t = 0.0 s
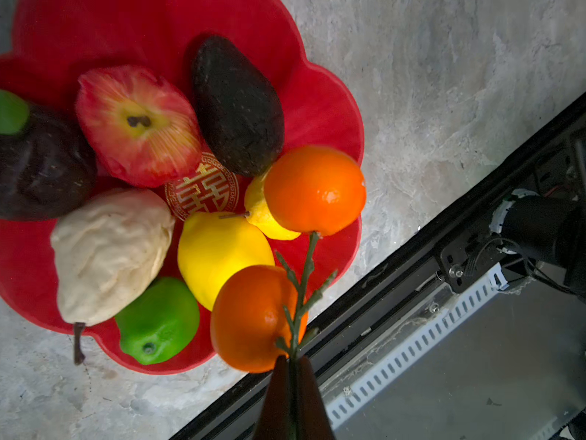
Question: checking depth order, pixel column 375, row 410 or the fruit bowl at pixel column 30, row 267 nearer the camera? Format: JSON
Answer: {"result": "fruit bowl at pixel column 30, row 267"}

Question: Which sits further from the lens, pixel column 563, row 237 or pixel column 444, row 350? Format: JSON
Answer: {"result": "pixel column 444, row 350"}

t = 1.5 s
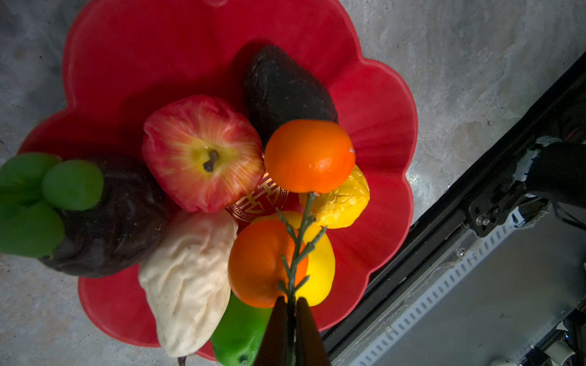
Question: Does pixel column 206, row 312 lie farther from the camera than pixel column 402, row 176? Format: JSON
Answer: {"result": false}

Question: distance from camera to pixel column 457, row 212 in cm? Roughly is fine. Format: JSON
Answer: {"result_cm": 26}

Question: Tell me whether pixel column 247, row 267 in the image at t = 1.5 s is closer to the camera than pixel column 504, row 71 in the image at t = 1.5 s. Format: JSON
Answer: {"result": true}

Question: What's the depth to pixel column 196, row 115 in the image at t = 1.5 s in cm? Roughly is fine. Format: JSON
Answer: {"result_cm": 10}

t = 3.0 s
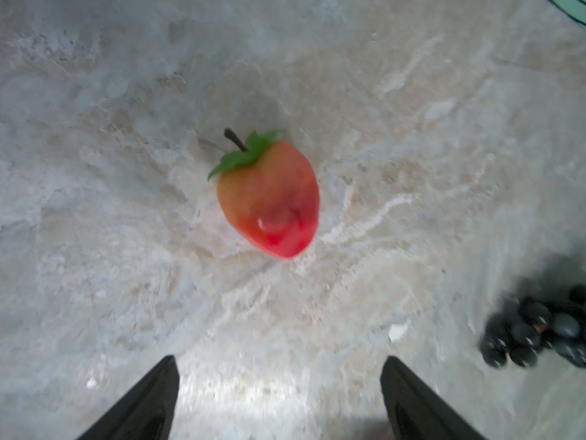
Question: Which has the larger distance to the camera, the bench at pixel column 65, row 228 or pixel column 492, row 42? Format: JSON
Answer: {"result": "pixel column 492, row 42"}

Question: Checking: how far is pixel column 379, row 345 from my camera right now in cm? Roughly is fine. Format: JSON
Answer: {"result_cm": 22}

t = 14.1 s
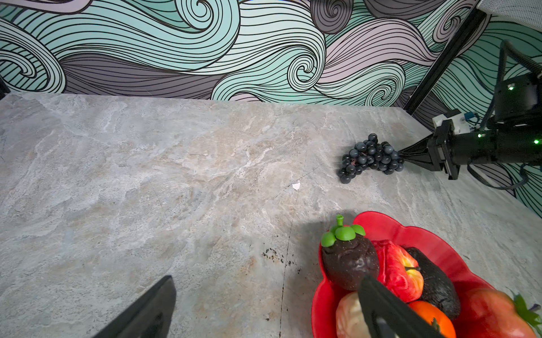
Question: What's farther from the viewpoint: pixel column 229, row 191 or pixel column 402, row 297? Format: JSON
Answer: {"result": "pixel column 229, row 191"}

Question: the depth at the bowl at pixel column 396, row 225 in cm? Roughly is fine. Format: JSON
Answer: {"result_cm": 29}

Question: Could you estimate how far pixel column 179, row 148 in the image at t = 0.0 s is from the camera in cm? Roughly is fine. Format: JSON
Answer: {"result_cm": 14}

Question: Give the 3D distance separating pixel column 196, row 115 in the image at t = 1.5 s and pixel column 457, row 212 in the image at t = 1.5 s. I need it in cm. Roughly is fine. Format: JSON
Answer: {"result_cm": 31}

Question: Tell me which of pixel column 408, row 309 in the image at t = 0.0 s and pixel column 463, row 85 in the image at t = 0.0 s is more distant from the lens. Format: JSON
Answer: {"result": "pixel column 408, row 309 in the image at t = 0.0 s"}

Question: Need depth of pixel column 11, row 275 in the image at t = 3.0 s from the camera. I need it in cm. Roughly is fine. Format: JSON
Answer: {"result_cm": 13}

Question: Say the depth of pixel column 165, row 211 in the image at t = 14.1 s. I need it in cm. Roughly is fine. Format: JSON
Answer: {"result_cm": 29}

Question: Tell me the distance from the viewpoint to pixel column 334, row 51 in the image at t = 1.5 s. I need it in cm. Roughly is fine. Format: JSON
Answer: {"result_cm": 13}

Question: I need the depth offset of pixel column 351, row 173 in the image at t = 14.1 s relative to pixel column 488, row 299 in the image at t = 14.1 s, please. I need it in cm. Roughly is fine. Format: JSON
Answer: {"result_cm": 17}

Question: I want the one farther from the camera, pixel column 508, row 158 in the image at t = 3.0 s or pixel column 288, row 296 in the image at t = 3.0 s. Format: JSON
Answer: {"result": "pixel column 508, row 158 in the image at t = 3.0 s"}

